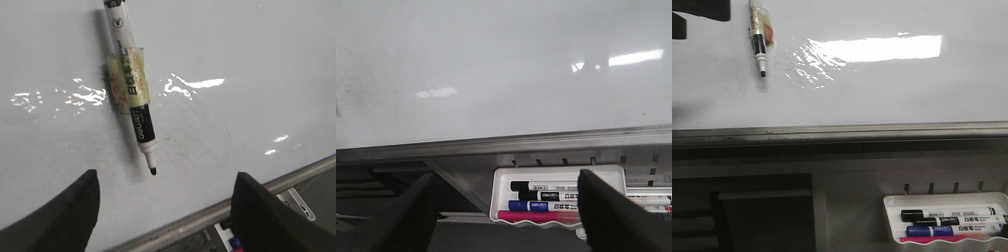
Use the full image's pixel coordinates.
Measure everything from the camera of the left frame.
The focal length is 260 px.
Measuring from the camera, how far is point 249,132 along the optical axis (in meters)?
0.28

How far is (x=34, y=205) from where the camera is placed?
0.562 ft

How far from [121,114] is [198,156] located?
86 millimetres

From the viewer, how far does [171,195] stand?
0.753 feet

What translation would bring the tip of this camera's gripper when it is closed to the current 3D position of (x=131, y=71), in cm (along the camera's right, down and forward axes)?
(-2.5, -6.4, 6.5)

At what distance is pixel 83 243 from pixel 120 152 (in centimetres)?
11.0

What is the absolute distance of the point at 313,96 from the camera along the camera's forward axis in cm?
33.6

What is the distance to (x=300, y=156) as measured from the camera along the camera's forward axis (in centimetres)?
33.5

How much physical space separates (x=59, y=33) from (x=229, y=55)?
0.15m

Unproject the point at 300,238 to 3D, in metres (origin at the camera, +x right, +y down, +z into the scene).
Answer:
(0.035, 0.032, 0.069)

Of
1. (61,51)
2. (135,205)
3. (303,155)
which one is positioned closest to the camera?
(61,51)

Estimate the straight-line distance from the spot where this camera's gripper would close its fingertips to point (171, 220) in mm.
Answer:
131

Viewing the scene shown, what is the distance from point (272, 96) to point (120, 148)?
184 millimetres

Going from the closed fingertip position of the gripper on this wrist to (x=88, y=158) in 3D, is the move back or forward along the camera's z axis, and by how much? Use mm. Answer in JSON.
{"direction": "forward", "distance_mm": 71}

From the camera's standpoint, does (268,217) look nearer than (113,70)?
Yes

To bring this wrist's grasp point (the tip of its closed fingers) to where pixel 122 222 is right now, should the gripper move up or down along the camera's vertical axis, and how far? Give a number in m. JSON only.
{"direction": "down", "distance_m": 0.052}

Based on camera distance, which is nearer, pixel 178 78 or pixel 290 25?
pixel 178 78

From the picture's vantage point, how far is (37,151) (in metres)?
0.17

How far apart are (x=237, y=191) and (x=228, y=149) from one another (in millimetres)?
158

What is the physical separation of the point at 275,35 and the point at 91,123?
21.6cm

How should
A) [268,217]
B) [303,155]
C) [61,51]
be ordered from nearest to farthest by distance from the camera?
[268,217], [61,51], [303,155]

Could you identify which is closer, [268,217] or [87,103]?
[268,217]

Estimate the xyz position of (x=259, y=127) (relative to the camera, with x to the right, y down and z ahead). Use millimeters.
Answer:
(99, 13, 285)

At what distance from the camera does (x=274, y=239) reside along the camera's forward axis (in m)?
0.08

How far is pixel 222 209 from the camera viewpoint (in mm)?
267

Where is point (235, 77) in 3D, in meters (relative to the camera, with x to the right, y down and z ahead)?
(0.066, -0.037, 0.256)

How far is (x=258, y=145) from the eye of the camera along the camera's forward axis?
0.29m
